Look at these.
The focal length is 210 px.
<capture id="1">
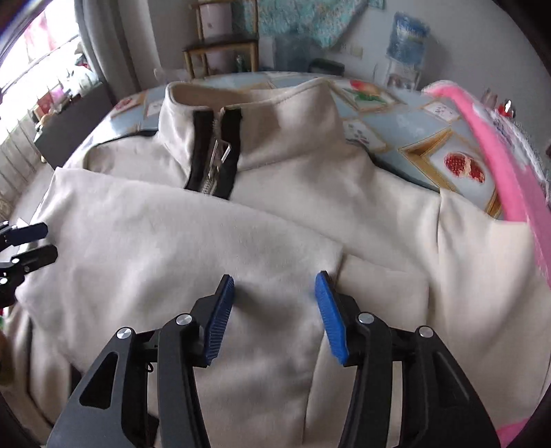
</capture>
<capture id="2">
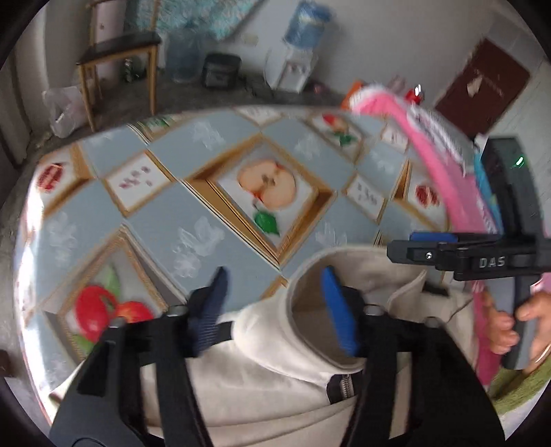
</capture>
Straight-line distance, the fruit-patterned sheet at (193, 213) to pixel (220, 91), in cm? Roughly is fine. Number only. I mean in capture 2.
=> 126
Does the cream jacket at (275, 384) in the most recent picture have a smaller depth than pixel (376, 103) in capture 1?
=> yes
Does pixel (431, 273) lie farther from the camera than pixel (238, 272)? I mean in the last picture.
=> yes
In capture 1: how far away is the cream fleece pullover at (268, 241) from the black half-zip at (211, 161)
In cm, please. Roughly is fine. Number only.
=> 9
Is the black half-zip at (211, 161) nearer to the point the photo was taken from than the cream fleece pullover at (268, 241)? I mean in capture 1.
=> no
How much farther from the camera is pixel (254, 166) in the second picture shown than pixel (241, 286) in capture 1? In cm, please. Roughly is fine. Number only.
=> 12
